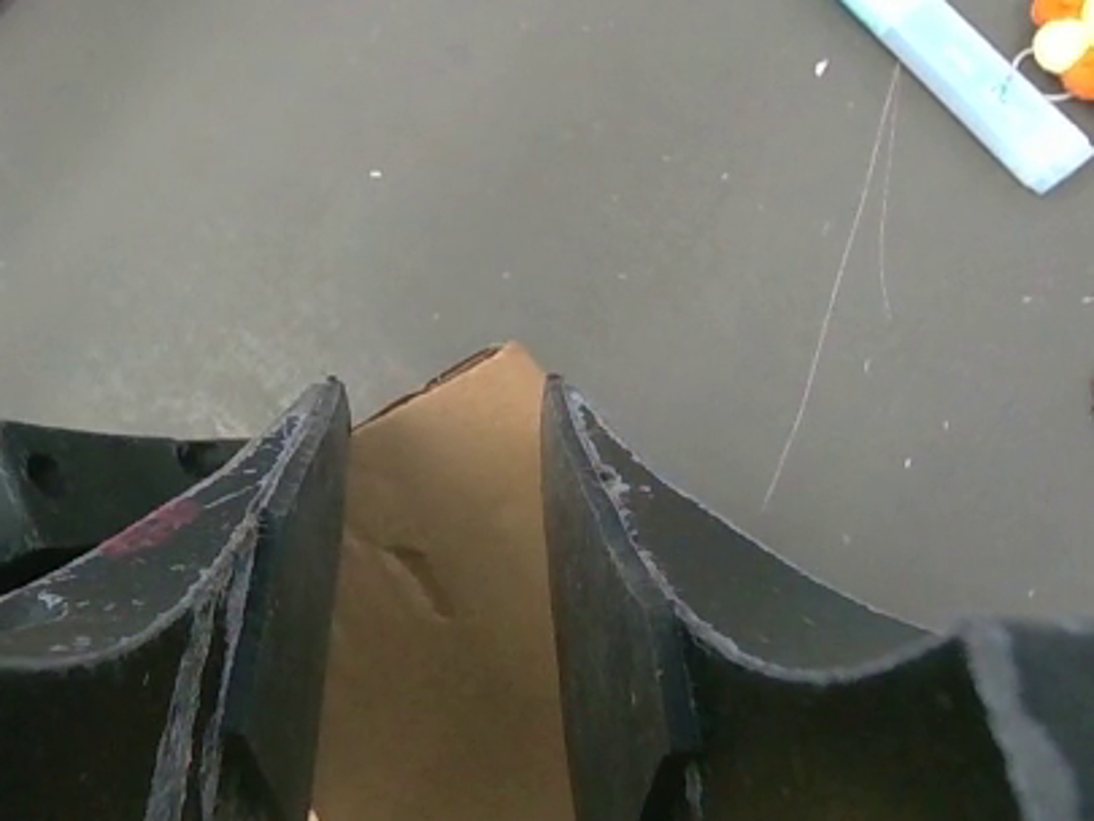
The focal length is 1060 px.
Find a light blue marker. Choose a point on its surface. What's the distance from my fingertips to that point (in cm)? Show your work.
Where the fingertips would meet: pixel (446, 407), depth: about 14.9 cm
Light blue marker: pixel (1008, 117), depth: about 33.0 cm
Ahead = object depth - fingertip depth = 33.0 - 14.9 = 18.1 cm
Right of the fingertips: about 17.2 cm
Down from the fingertips: about -6.6 cm
Distance = sqrt(ahead^2 + right^2 + down^2) = sqrt(18.1^2 + 17.2^2 + (-6.6)^2) = 25.8 cm
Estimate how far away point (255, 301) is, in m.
0.377
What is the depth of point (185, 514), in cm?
9.7
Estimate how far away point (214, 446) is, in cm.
19.5
